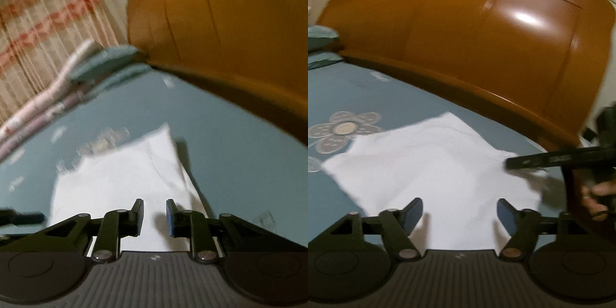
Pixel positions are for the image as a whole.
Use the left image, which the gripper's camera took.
Tell me the distance from the viewpoint to the spot at pixel (270,189). Report lengths in millimeters. Just the number.
Answer:
149
Measure how far the spot at pixel (226,99) and the spot at pixel (270,189) are from each other. Report lengths in millimeters. Just the number.
Answer:
216
Checking: how far is the spot at pixel (225,236) from my camera right now, in millimeters? Just the number.
Answer:
73
Depth estimate for the spot at pixel (236,59), please. Report lengths in millimeters. Just the number.
Answer:
255
When you look at this picture and think about how far things are from the camera, which would you say is nearer, the spot at pixel (43,139) or the spot at pixel (210,29)?
Answer:
spot at pixel (210,29)
Can you measure the spot at pixel (225,236) to the spot at pixel (236,59), in millimeters? Just the number.
Answer:
298
Is it the spot at pixel (226,99) or the spot at pixel (174,60) that's closer to the camera?
Answer:
spot at pixel (226,99)
How much is the distance from the spot at pixel (210,29) to the spot at pixel (174,60), in millimeters? Just the number.
Answer:
238
